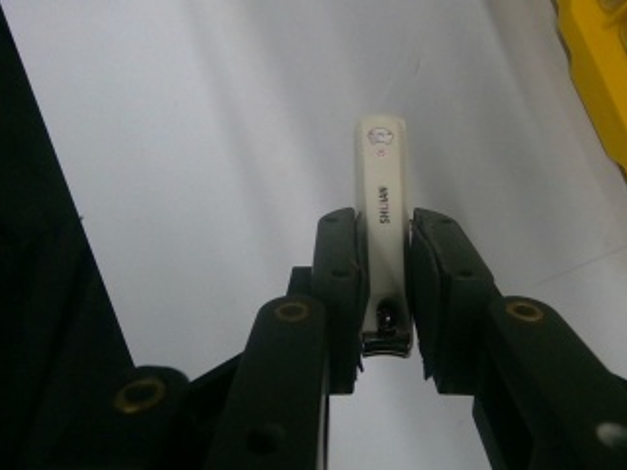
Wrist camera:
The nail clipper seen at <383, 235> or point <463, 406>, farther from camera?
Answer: point <463, 406>
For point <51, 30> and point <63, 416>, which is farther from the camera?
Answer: point <63, 416>
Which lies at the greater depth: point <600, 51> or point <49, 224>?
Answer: point <49, 224>
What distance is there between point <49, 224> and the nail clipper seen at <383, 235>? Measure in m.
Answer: 0.288 m
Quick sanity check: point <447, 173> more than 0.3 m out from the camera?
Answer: no
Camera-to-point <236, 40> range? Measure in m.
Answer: 0.237 m
